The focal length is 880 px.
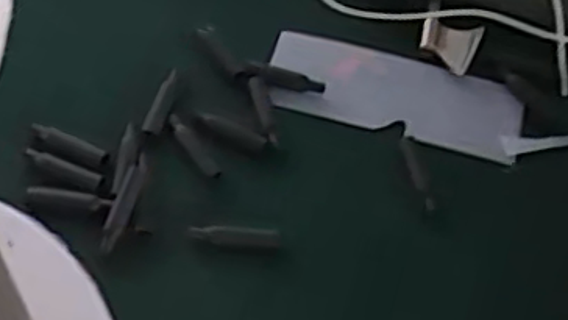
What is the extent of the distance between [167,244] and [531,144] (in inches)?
6.57

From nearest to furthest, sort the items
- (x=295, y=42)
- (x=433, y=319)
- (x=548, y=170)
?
(x=433, y=319)
(x=548, y=170)
(x=295, y=42)

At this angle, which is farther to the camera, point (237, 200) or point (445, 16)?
point (445, 16)

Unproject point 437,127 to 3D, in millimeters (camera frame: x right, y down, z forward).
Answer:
(69, -15, 396)

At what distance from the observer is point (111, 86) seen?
47.0 cm

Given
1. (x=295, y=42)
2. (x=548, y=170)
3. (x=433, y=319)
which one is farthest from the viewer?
(x=295, y=42)

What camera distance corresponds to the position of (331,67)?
1.365 ft

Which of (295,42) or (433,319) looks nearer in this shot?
(433,319)

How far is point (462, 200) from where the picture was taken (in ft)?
1.235

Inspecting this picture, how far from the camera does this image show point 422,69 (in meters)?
0.413

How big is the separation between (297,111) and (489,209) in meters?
0.098

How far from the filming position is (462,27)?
0.418m

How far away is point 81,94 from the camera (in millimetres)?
471

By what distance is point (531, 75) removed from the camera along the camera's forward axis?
41.1 centimetres

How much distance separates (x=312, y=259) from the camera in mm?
357

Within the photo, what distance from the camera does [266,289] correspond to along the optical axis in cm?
35.3

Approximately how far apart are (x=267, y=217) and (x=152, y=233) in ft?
0.156

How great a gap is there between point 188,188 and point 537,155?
15.6 cm

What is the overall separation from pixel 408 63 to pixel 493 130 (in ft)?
0.171

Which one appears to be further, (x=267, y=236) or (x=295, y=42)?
(x=295, y=42)

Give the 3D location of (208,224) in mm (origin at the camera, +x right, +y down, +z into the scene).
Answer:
(-31, 26, 365)

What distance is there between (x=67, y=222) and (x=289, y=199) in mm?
92

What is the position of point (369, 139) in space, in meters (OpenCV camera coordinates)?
(0.038, -0.009, 0.397)
